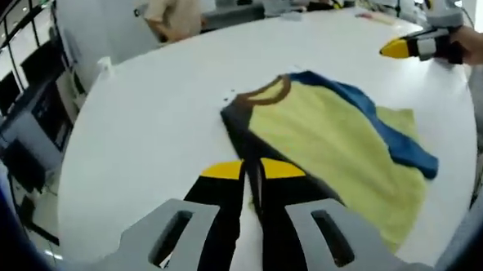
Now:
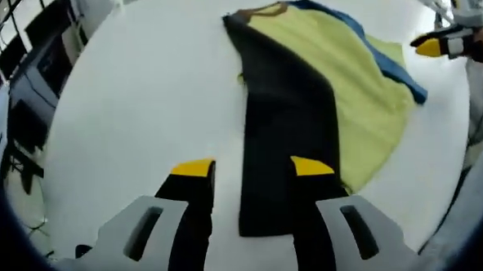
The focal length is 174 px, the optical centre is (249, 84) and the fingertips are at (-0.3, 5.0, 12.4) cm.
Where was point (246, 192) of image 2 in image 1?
out of view
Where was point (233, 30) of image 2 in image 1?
[234, 134]
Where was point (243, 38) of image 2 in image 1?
[246, 146]
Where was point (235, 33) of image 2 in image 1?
[237, 139]
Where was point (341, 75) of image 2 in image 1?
[354, 181]
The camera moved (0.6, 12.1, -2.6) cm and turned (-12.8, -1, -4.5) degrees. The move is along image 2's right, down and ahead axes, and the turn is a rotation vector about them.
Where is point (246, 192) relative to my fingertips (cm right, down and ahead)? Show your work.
Match in image 1: out of view, so can't triangulate
Depth ≈ 14.0 cm
Right of the camera ≈ -0.3 cm
Down from the camera ≈ 10.1 cm
From the fingertips = (right, down, depth) − fingertips = (-0.3, 10.1, 14.0) − (-0.3, 5.0, 12.4) = (0.0, 5.1, 1.6) cm
Between the fingers? no
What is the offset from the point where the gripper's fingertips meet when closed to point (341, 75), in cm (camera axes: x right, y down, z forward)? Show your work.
Match in image 1: (354, 181)
Lens distortion: too large to triangulate
Depth ≈ 24.1 cm
Right of the camera ≈ 14.1 cm
Down from the camera ≈ -1.4 cm
From the fingertips = (right, down, depth) − fingertips = (14.1, -1.4, 24.1) − (-0.3, 5.0, 12.4) = (14.4, -6.4, 11.7) cm
Between the fingers? no
